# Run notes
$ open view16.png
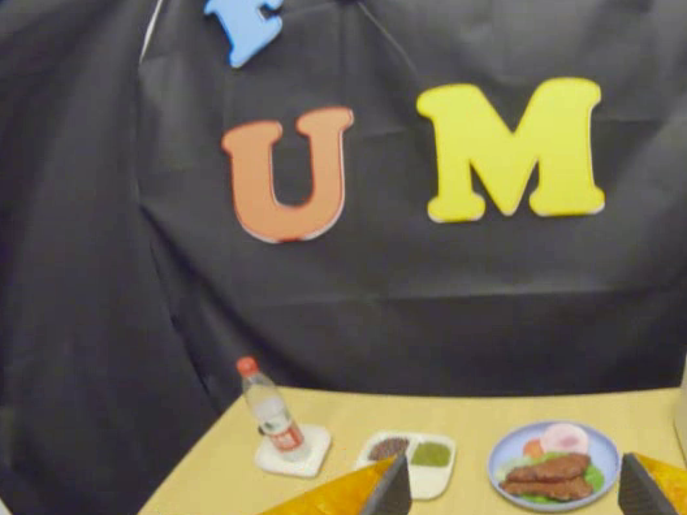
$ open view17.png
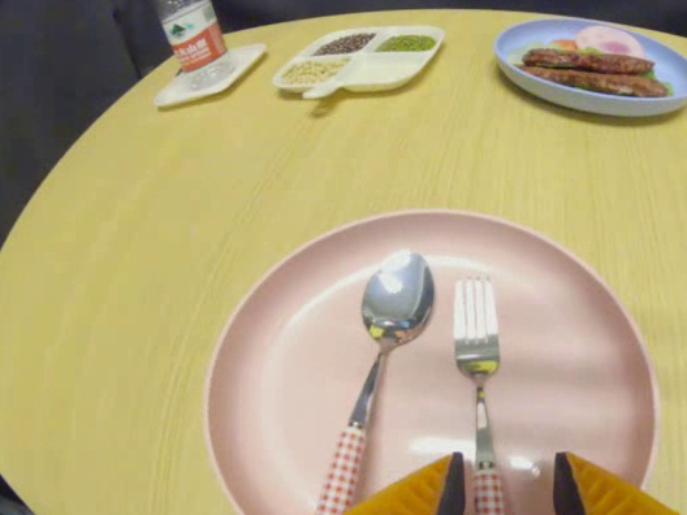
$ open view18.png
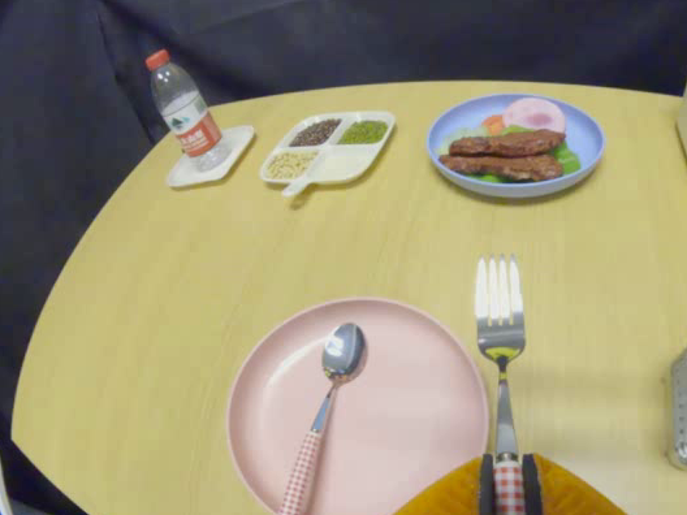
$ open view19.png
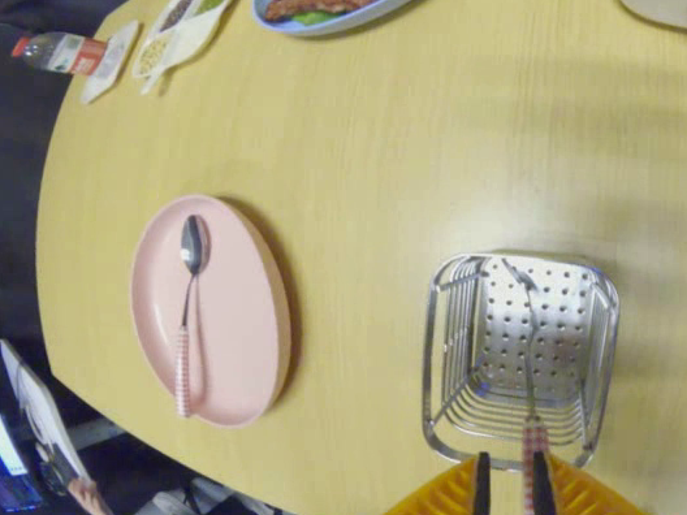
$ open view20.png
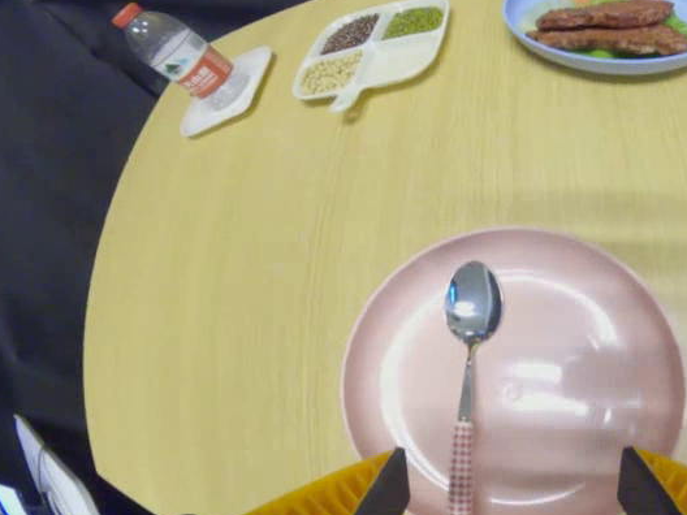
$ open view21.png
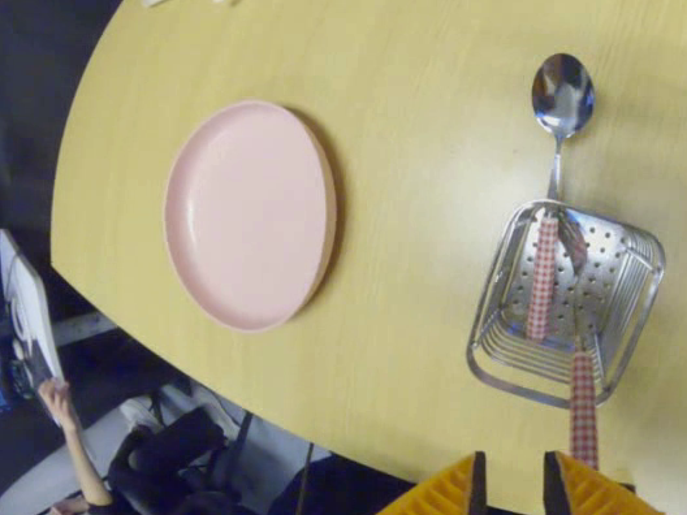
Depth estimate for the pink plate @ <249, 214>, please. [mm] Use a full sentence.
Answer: Seen from the camera, the pink plate @ <249, 214> lies at a depth of 386 millimetres.
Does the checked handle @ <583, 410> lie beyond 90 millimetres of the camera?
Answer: yes
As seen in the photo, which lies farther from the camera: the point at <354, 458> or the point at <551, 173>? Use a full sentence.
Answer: In this photo, of the point at <354, 458> and the point at <551, 173>, the more distant one is the point at <354, 458>.
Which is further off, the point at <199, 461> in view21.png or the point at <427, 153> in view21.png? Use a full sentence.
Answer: Comparing the point at <427, 153> in view21.png and the point at <199, 461> in view21.png, the more distant object is the point at <199, 461> in view21.png.
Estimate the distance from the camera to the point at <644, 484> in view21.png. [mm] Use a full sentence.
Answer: The distance from the camera to the point at <644, 484> in view21.png is 240 millimetres.
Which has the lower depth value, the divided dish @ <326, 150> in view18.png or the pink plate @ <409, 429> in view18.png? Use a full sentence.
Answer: The nearer to the camera, of the divided dish @ <326, 150> in view18.png and the pink plate @ <409, 429> in view18.png, is the pink plate.
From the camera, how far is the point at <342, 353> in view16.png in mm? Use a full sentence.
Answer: The distance from the camera to the point at <342, 353> in view16.png is 949 millimetres.
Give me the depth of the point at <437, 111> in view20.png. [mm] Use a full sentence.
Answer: The distance from the camera to the point at <437, 111> in view20.png comes out to 329 millimetres.
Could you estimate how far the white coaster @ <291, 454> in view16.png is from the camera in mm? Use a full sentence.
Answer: From the lens, the white coaster @ <291, 454> in view16.png is about 657 millimetres away.
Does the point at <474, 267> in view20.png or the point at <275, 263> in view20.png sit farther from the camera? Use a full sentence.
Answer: Between the point at <474, 267> in view20.png and the point at <275, 263> in view20.png, the greater distance from the camera belongs to the point at <275, 263> in view20.png.
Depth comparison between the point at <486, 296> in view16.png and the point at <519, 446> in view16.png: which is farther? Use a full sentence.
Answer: Of the point at <486, 296> in view16.png and the point at <519, 446> in view16.png, the more distant from the viewpoint is the point at <486, 296> in view16.png.
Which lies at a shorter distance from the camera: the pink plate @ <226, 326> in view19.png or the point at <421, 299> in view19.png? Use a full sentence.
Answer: Of the pink plate @ <226, 326> in view19.png and the point at <421, 299> in view19.png, the camera is closer to the point at <421, 299> in view19.png.
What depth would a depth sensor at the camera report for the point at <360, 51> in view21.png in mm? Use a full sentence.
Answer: Along the camera's viewing axis, the point at <360, 51> in view21.png is 316 millimetres out.
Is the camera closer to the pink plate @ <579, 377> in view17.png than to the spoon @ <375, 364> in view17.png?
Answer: yes
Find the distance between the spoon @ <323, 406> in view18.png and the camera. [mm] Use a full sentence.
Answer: Relative to the camera, the spoon @ <323, 406> in view18.png sits at a depth of 309 millimetres.
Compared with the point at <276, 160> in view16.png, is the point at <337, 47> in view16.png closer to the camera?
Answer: yes
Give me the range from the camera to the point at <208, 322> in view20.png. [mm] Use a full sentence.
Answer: The scene depth at the point at <208, 322> in view20.png is 388 millimetres.
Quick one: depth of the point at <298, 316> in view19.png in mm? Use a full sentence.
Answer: The point at <298, 316> in view19.png sits 331 millimetres from the camera.
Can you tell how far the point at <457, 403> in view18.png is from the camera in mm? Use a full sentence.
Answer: The point at <457, 403> in view18.png lies at roughly 278 millimetres from the camera.
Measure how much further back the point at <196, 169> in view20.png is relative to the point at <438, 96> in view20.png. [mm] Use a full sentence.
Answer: Subtracting the depth of the point at <438, 96> in view20.png from that of the point at <196, 169> in view20.png gives 155 millimetres.
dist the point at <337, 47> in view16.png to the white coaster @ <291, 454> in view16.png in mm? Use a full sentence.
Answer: The white coaster @ <291, 454> in view16.png lies at a distance from the point at <337, 47> in view16.png of about 858 millimetres.
